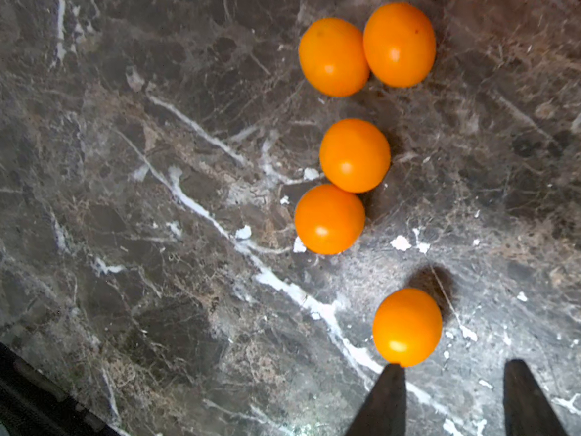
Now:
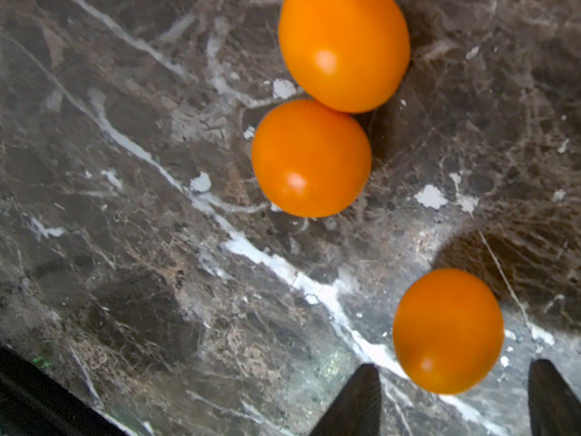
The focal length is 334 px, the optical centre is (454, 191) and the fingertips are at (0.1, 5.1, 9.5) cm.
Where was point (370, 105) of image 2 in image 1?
[366, 189]
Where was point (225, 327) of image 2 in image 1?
[246, 341]
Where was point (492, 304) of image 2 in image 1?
[438, 313]
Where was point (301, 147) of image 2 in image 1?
[326, 212]
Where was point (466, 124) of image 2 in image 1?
[422, 199]
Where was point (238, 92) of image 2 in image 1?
[280, 174]
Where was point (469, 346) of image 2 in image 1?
[424, 343]
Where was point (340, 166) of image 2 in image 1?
[347, 222]
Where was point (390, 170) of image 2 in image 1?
[375, 226]
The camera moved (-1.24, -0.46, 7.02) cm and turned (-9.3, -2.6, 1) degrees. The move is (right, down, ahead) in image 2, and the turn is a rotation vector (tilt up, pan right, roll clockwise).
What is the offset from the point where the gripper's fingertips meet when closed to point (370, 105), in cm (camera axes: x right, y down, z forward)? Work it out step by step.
Same point in image 1: (366, 189)
Lens distortion: small, but non-square pixels can throw off triangulation
Estimated depth ≈ 8.9 cm
Right of the camera ≈ -2.2 cm
Down from the camera ≈ -2.1 cm
Offset = (right, down, depth) - fingertips = (-2.2, -2.1, 8.9) - (0.1, 5.1, 9.5) = (-2.3, -7.2, -0.6) cm
Between the fingers? no
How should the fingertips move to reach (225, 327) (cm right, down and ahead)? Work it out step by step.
Same point in image 1: (246, 341)
Lens distortion: small
Corrected for the turn = (246, 341) rotated by (9.3, 2.6, -1) degrees = (279, 280)
Parallax in x = 279 - 225 = 54 px
Pixels from centre = 279 - 454 = -175 px
Depth = (focal length · move right - pixels from centre · move ahead) / parallax = (334 · (-1.24) - (-175) · 7.02) / 54 = (-414.16 - (-1228.5)) / 54 = 814.34 / 54 = 15.1 cm
Right of the camera ≈ -10.4 cm
Down from the camera ≈ 5.8 cm
Offset = (right, down, depth) - fingertips = (-10.4, 5.8, 15.1) - (0.1, 5.1, 9.5) = (-10.5, 0.7, 5.6) cm
Between the fingers? no
